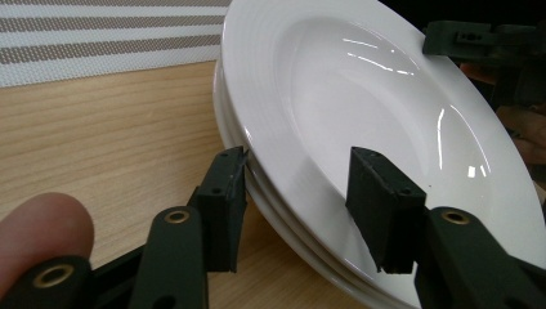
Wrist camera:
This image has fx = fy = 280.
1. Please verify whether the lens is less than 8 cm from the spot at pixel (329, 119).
no
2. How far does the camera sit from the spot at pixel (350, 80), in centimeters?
approximately 19.9 cm
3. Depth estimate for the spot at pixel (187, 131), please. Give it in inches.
approximately 6.2 in
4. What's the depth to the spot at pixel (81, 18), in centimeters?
approximately 16.9 cm
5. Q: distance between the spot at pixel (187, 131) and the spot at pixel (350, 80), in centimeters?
approximately 11.9 cm
